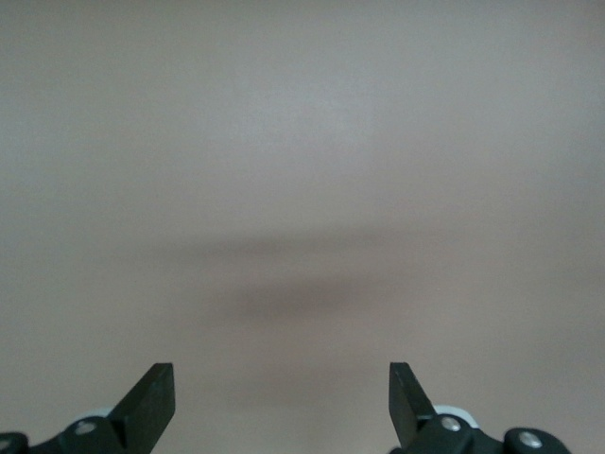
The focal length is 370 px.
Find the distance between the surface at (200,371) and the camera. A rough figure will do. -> The surface at (200,371) sits about 580 mm away.
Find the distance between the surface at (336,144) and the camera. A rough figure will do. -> The surface at (336,144) sits about 529 mm away.
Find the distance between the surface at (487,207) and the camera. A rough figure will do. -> The surface at (487,207) sits about 550 mm away.
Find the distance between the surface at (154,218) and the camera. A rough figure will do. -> The surface at (154,218) sits about 539 mm away.
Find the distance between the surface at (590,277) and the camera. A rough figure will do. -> The surface at (590,277) sits about 573 mm away.
